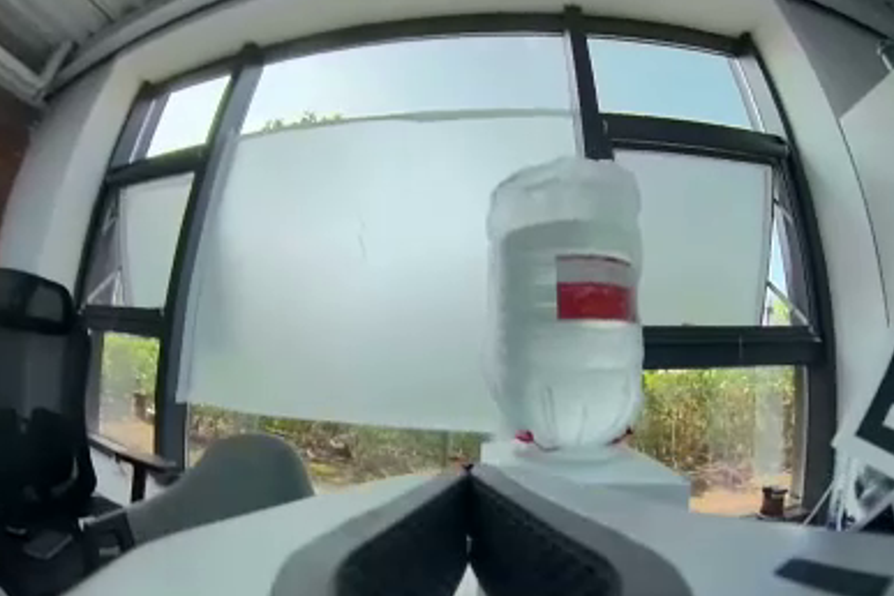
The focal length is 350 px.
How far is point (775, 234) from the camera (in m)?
1.159
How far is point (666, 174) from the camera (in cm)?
121.7
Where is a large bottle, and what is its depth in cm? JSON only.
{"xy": [564, 218], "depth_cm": 51.8}
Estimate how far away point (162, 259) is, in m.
1.467
